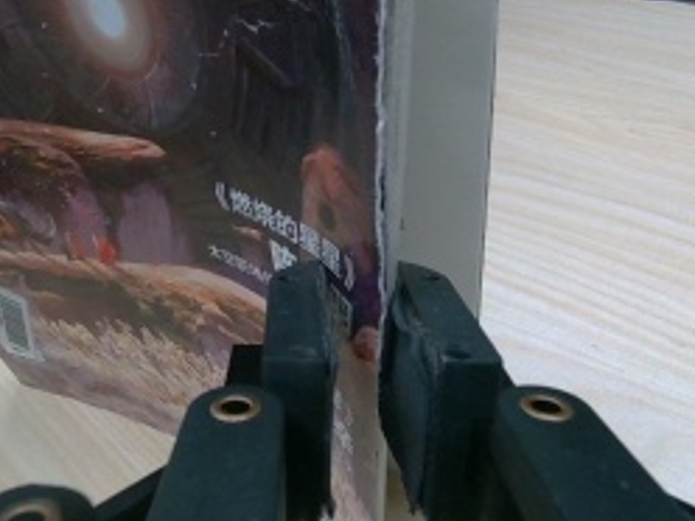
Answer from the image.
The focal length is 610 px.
> closer one? the spot at pixel (536, 432) / the cover @ (130, 147)
the spot at pixel (536, 432)
> closer one? the spot at pixel (446, 63) / the spot at pixel (222, 298)
the spot at pixel (446, 63)
> closer one? the spot at pixel (35, 211) / the spot at pixel (469, 427)
the spot at pixel (469, 427)
> closer one? the spot at pixel (685, 74) / the spot at pixel (253, 292)
the spot at pixel (253, 292)
